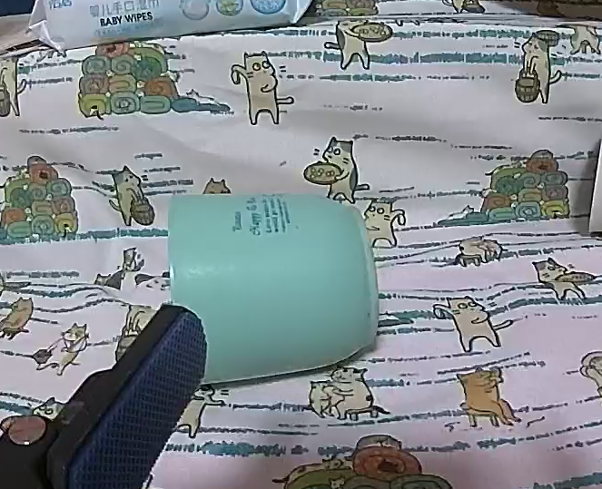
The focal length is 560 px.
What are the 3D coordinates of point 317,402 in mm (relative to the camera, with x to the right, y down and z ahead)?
(5, 76, 261)

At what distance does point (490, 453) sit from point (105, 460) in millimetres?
183

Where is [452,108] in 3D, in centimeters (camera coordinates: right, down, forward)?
(10.7, -9.7, 37.9)

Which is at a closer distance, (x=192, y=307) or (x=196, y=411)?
(x=192, y=307)

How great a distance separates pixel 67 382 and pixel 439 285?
231 millimetres

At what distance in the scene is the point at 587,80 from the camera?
0.36 m

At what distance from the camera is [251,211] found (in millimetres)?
249

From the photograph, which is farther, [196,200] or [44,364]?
[44,364]

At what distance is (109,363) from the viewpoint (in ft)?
0.99

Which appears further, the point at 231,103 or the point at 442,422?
the point at 231,103

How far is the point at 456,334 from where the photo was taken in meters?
0.30

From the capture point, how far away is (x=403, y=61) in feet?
1.20

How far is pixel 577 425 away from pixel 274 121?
0.910 ft

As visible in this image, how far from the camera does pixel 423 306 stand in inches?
12.73

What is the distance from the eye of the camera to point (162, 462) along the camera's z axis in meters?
0.23

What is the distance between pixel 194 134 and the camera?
15.42 inches

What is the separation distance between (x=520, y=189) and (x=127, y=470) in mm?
393

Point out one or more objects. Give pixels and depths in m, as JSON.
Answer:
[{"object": "mint-green plastic cup", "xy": [273, 284], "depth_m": 0.237}]
